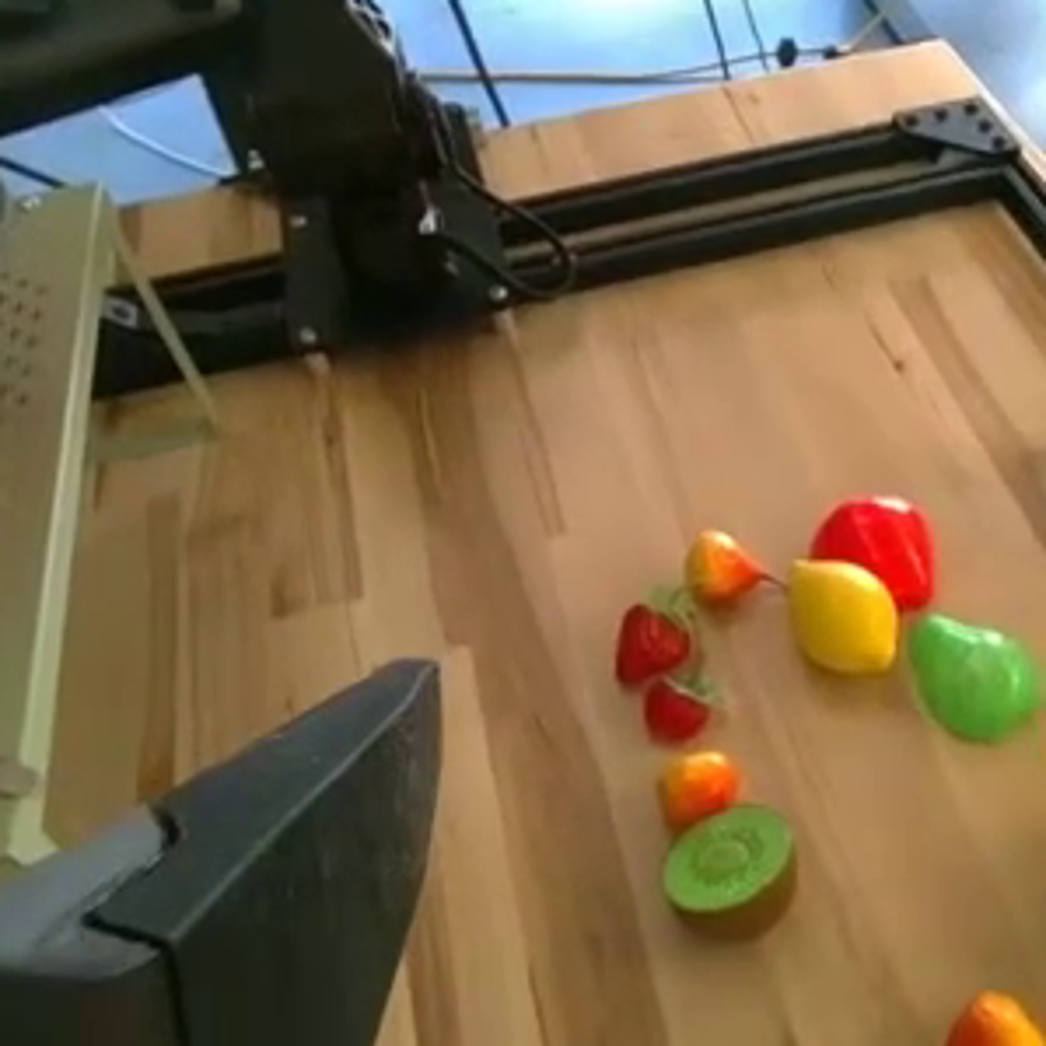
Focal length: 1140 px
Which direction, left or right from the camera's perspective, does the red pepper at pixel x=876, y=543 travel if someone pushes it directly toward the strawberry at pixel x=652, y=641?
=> left
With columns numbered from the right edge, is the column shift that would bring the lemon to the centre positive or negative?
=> positive
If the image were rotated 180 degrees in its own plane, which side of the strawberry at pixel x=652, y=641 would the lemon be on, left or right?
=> left
